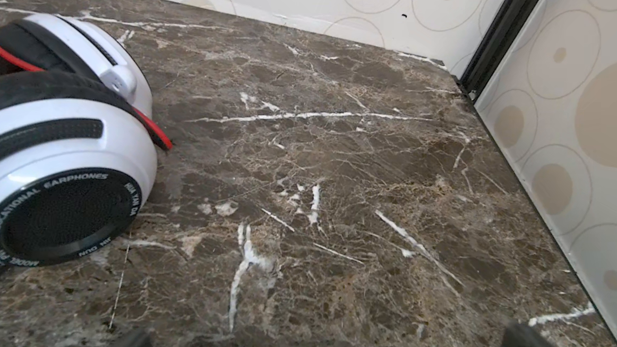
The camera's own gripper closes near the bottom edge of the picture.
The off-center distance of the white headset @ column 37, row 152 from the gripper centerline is 12.7 cm to the left.
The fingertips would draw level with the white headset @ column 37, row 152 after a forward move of 7.9 cm.
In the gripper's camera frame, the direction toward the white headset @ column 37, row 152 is up.
